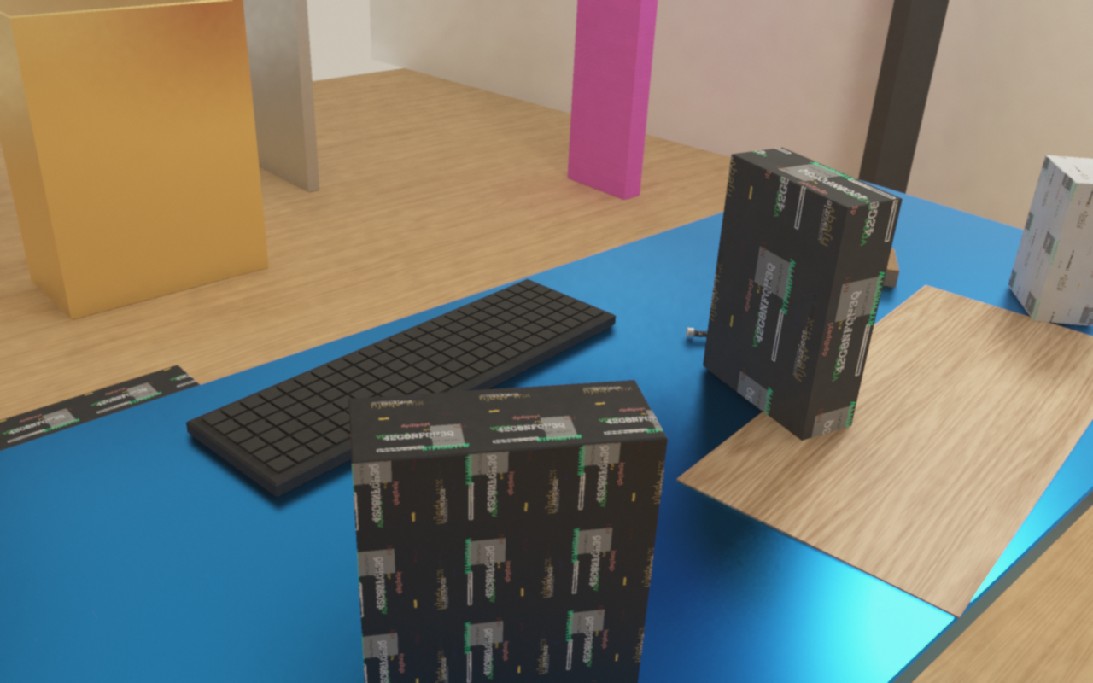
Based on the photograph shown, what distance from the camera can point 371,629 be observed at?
1.721 feet

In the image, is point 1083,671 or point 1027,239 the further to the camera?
point 1083,671

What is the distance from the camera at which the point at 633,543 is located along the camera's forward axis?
0.533m

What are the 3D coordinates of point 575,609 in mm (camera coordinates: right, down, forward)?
(16, 149, 548)

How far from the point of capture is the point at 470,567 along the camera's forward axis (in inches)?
20.40

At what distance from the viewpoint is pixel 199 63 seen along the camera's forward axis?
277.1cm

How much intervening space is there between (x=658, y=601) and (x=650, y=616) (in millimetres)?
17

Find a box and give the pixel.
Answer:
(797, 287)

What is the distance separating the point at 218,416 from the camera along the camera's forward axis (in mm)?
845

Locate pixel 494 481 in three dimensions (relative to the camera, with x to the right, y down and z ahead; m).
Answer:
(-0.026, 0.071, 0.495)

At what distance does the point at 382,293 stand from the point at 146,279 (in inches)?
27.11

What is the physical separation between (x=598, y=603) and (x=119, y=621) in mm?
331

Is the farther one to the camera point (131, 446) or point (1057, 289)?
point (1057, 289)

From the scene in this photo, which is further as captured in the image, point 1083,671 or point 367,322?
point 367,322

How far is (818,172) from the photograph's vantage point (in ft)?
2.790

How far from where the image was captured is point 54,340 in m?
2.696

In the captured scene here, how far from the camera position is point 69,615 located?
655 millimetres

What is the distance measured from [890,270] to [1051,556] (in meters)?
1.220
